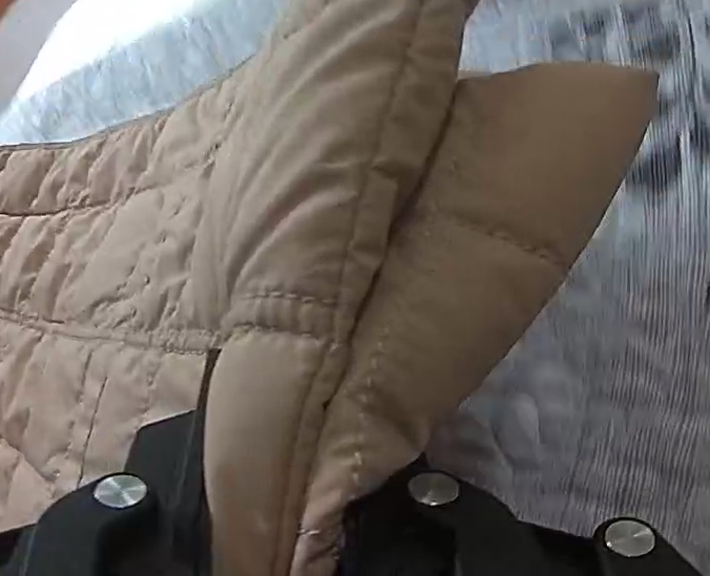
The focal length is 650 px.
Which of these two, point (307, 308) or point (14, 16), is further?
point (14, 16)

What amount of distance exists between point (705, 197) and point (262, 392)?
0.196 m

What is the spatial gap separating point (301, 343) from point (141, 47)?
2.033 ft

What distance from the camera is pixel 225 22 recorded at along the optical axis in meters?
0.521

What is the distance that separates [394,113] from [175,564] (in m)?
0.071

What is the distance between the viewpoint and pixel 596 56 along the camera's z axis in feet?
0.895

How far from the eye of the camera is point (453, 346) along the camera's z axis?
92 mm

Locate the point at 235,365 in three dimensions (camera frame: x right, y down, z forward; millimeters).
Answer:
(-17, 12, 94)

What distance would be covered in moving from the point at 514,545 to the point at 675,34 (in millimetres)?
260

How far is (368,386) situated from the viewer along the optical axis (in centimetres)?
8.9

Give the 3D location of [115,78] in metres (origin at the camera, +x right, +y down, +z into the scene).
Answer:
(-0.248, -0.216, 0.608)

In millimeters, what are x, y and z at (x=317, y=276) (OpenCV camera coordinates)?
(-5, -2, 92)

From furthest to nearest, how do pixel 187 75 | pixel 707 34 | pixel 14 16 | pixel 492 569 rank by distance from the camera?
1. pixel 14 16
2. pixel 187 75
3. pixel 707 34
4. pixel 492 569

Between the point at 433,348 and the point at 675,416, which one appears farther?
the point at 675,416

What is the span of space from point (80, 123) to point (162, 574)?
2.030 feet

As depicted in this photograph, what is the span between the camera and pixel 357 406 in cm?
8.8

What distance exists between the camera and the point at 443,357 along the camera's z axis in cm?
9.2

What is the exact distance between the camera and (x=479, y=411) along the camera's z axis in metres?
0.226

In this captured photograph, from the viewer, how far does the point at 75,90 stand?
669 mm

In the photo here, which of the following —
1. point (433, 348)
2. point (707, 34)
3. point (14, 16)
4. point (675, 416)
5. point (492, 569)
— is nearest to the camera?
point (492, 569)

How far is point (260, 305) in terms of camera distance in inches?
3.74

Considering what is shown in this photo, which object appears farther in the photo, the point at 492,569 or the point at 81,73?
the point at 81,73

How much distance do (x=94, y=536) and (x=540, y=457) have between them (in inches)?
6.55
